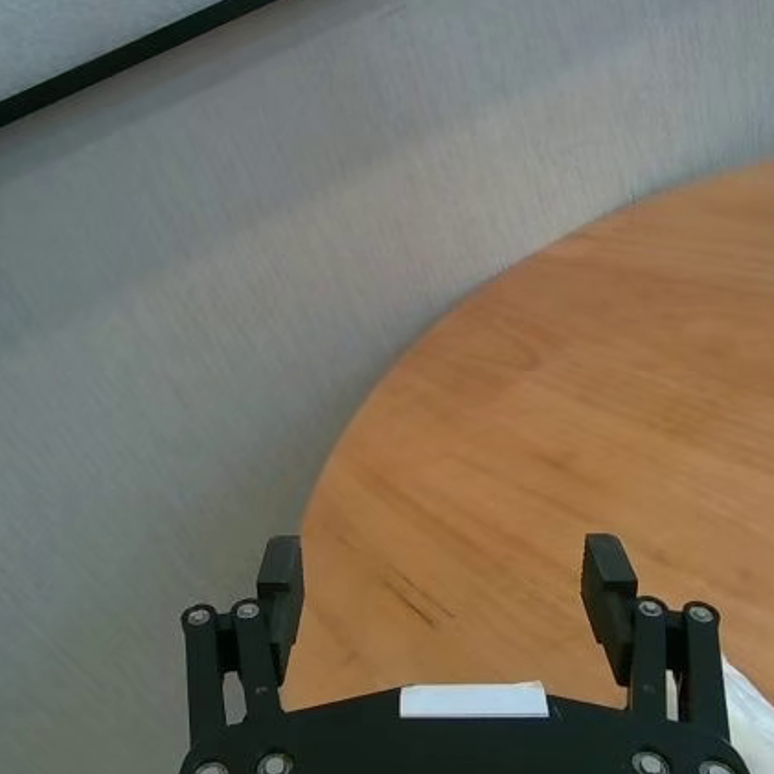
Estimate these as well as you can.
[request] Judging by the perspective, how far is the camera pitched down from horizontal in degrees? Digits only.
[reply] 31
